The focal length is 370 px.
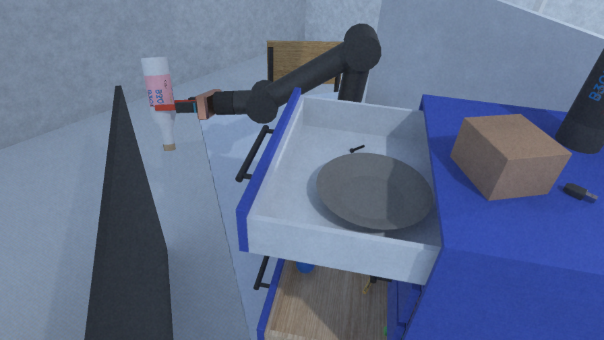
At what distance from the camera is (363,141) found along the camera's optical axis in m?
0.68

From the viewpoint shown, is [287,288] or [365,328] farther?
[287,288]

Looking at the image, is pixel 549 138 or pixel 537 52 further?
pixel 537 52

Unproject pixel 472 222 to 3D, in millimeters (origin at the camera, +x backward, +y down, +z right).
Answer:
(-409, 59, 190)

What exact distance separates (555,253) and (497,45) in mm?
775

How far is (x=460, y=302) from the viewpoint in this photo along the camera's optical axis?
0.43m

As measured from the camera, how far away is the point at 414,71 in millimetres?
1338

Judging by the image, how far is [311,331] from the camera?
0.66 metres

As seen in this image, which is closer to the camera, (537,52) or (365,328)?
(365,328)

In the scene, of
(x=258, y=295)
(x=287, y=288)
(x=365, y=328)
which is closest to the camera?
(x=365, y=328)

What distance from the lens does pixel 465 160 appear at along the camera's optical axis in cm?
47.4

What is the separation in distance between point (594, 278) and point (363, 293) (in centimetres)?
42.2

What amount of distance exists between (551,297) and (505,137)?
183mm

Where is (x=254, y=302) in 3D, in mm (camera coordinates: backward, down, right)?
(-809, 292, -105)

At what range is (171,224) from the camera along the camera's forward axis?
2029 mm

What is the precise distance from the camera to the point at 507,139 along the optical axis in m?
0.43

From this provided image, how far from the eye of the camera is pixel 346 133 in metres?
0.70

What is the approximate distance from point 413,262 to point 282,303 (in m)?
0.36

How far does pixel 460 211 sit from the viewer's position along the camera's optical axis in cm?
42.2

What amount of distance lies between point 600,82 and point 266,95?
0.60 m

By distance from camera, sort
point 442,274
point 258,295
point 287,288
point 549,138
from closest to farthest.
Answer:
point 442,274, point 549,138, point 287,288, point 258,295

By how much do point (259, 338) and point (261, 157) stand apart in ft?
1.01

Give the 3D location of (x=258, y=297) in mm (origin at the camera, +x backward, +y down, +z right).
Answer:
(-818, 285, -97)
